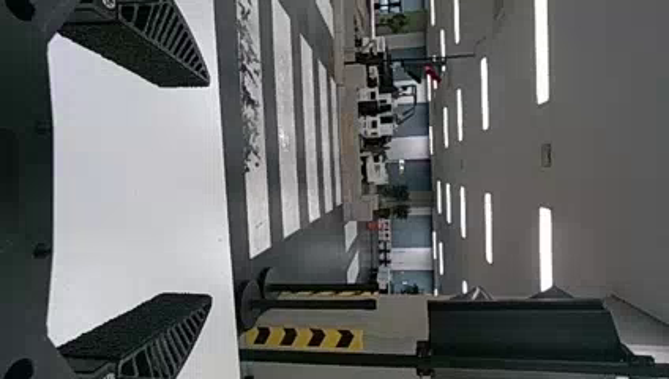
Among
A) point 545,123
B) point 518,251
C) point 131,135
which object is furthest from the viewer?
point 518,251

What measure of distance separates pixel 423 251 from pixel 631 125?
34.881ft

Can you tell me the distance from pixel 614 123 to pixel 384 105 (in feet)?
23.963

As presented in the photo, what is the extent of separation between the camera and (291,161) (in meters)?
3.494

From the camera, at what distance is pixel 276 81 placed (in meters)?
3.148

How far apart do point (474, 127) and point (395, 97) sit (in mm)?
3969

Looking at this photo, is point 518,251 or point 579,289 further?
point 518,251

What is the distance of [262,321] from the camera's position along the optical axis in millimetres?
2438

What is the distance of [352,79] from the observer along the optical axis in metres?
6.637

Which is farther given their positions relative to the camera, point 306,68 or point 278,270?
point 306,68

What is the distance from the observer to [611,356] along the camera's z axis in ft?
4.301

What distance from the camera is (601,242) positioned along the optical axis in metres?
2.763

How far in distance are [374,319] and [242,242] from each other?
1090 mm

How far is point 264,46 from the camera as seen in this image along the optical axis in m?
2.854

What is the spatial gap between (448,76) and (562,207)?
692.9cm

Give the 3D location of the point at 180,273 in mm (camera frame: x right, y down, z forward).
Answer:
(-223, 121, 478)

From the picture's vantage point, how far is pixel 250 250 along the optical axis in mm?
2456

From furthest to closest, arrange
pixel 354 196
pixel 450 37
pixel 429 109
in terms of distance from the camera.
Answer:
pixel 429 109
pixel 450 37
pixel 354 196

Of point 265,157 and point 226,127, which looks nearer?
point 226,127

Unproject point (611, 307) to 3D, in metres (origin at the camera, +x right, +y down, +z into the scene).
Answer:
(1.965, 0.863, 2.458)

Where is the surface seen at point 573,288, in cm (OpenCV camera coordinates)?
(221.5, 95.0, 322.1)

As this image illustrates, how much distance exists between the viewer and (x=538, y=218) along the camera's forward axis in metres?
3.968

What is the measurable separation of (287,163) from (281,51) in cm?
108.9
